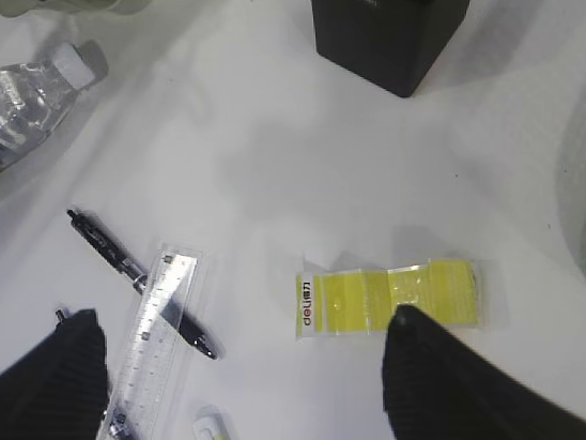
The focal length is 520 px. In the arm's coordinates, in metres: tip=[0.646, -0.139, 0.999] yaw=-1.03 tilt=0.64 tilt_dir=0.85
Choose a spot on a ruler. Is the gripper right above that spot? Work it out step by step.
Ruler: at (142, 350)
Spot straight below the gripper: (307, 311)
Offset right in the image ≈ -0.108 m
Offset up in the image ≈ -0.024 m
Image right, in the arm's axes = (cos(yaw), sin(yaw)) = (cos(-1.03), sin(-1.03)) = (0.515, -0.857)
Image up, in the arm's axes = (-sin(yaw), cos(yaw)) = (0.857, 0.515)
Move = offset right · image right + offset up · image up = -0.108 · (0.515, -0.857) + (-0.024) · (0.857, 0.515) = (-0.076, 0.080) m
Target = tip + move = (0.646, -0.139) + (-0.076, 0.080) = (0.570, -0.059) m
Length of the move = √((-0.076)² + 0.080²) = 0.110 m
Lined up (within 0.02 m)? 0.110 ≥ 0.02, so no
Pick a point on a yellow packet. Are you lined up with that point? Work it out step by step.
Yellow packet: at (388, 300)
Spot straight below the gripper: (307, 311)
Offset right in the image ≈ 0.048 m
Offset up in the image ≈ 0.006 m
Image right, in the arm's axes = (cos(yaw), sin(yaw)) = (cos(-1.03), sin(-1.03)) = (0.515, -0.857)
Image up, in the arm's axes = (-sin(yaw), cos(yaw)) = (0.857, 0.515)
Move = offset right · image right + offset up · image up = 0.048 · (0.515, -0.857) + 0.006 · (0.857, 0.515) = (0.030, -0.038) m
Target = tip + move = (0.646, -0.139) + (0.030, -0.038) = (0.676, -0.177) m
Length of the move = √(0.030² + (-0.038)²) = 0.048 m
Lined up (within 0.02 m)? 0.048 ≥ 0.02, so no
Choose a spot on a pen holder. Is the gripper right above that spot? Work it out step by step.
Pen holder: at (388, 24)
Spot straight below the gripper: (307, 311)
Offset right in the image ≈ 0.052 m
Offset up in the image ≈ 0.152 m
Image right, in the arm's axes = (cos(yaw), sin(yaw)) = (cos(-1.03), sin(-1.03)) = (0.515, -0.857)
Image up, in the arm's axes = (-sin(yaw), cos(yaw)) = (0.857, 0.515)
Move = offset right · image right + offset up · image up = 0.052 · (0.515, -0.857) + 0.152 · (0.857, 0.515) = (0.157, 0.034) m
Target = tip + move = (0.646, -0.139) + (0.157, 0.034) = (0.803, -0.105) m
Length of the move = √(0.157² + 0.034²) = 0.161 m
Lined up (within 0.02 m)? 0.161 ≥ 0.02, so no
